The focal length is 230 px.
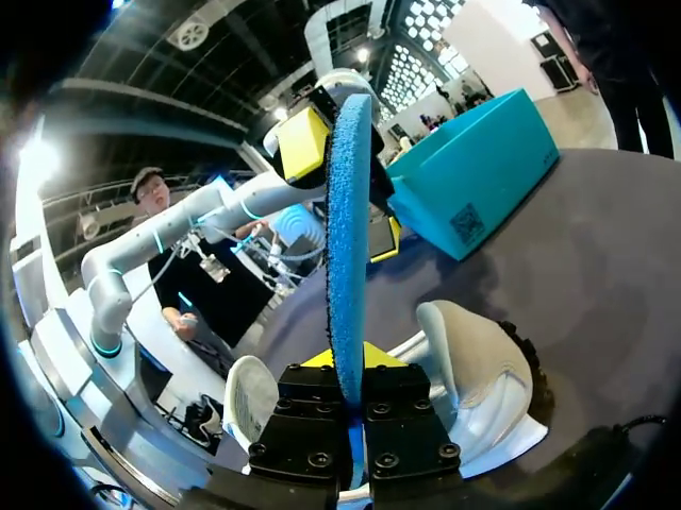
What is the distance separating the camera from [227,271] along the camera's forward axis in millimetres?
889

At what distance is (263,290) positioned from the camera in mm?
989

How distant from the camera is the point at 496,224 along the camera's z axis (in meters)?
0.274

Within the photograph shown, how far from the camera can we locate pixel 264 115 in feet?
18.665

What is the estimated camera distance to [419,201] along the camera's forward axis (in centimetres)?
26.2

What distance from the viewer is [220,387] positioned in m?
2.281

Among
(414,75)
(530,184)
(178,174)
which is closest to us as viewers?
(530,184)

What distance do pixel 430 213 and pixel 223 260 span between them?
3.067 feet

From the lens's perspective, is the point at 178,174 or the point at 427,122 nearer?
the point at 178,174

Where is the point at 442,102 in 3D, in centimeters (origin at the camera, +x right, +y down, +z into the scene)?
(269.3, -494.6, 530.0)

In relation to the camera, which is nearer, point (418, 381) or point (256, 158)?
point (418, 381)

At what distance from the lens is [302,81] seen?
5.116m

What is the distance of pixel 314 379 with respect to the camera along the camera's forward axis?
0.077 meters

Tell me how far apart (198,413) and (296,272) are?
6.719ft

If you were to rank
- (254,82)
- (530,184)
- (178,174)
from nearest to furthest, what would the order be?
(530,184) < (254,82) < (178,174)

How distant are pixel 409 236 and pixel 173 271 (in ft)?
3.109

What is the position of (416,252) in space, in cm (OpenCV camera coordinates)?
(11.6, -1.7, 41.4)

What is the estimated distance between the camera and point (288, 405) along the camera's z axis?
0.218 ft

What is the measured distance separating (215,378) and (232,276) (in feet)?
8.155

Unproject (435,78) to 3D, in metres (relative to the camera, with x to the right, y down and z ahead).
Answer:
(2.508, -5.737, 4.914)

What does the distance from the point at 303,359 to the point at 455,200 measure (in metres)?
0.386

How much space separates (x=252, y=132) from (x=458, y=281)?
7.817 meters

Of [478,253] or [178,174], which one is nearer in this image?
[478,253]
